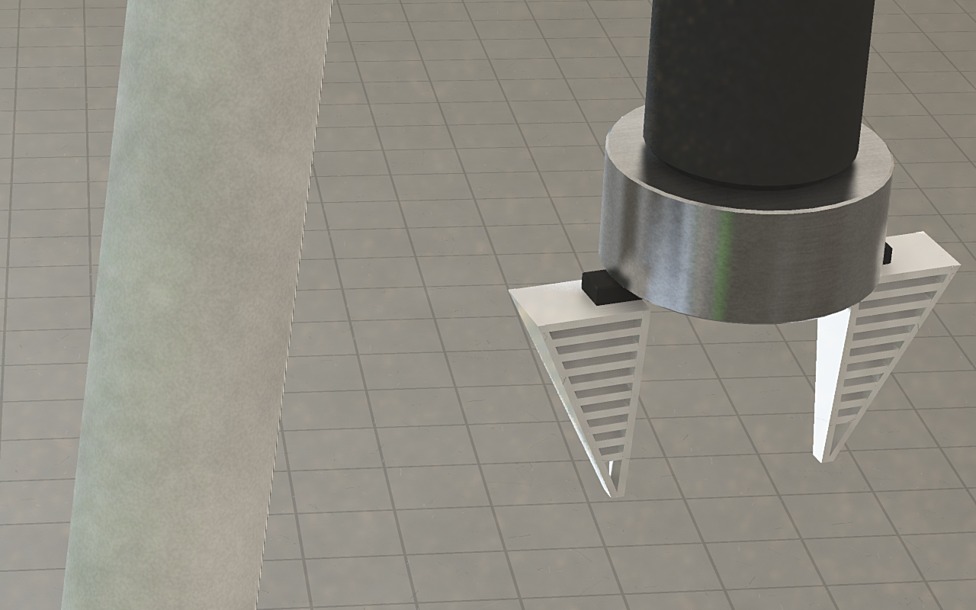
**Question:** Judging from the image, how far is the spot at pixel (717, 296) from the spot at pixel (186, 508) (inches)?
**Answer:** 8.8 inches.

**Question:** For this photo, is the spot at pixel (636, 584) or the spot at pixel (295, 42) closer to the camera?
**Answer:** The spot at pixel (295, 42).

**Question:** For this image, determine the depth of the spot at pixel (817, 557). Report lengths in inches.
**Answer:** 52.0 inches.

**Question:** What depth does the camera see the spot at pixel (186, 508) at (inches)?
**Answer:** 25.7 inches.

**Question:** I'd like the distance from the camera to the spot at pixel (674, 71). Report lengths in inches.
**Answer:** 32.2 inches.

**Question:** Distance from the spot at pixel (295, 42) to the spot at pixel (817, 557) (inches)?
**Answer:** 28.8 inches.

**Question:** Give the depth of the spot at pixel (890, 183) relative to the camera. Report lengths in inches.
**Answer:** 33.2 inches.

**Question:** How much distance separates the camera from the spot at pixel (717, 296) (inches)?
**Answer:** 32.5 inches.

